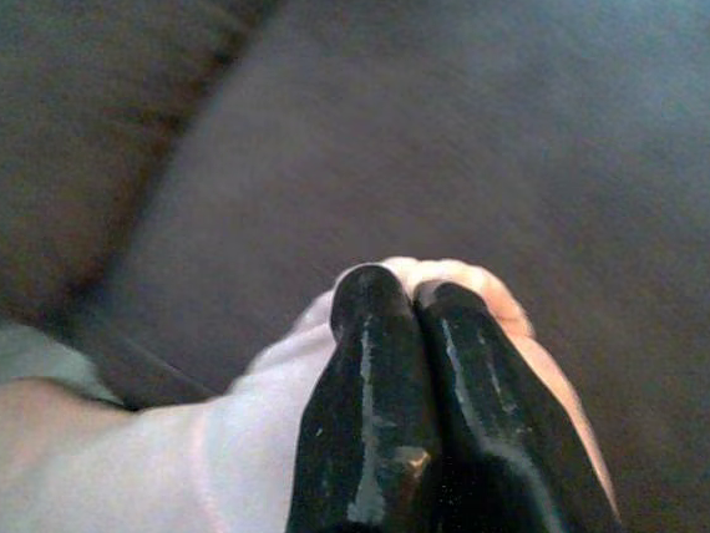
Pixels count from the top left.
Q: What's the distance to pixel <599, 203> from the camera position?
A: 22.3 centimetres
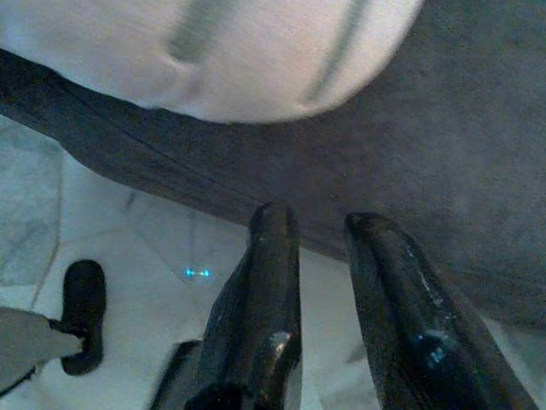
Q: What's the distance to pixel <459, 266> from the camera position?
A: 30.7 centimetres
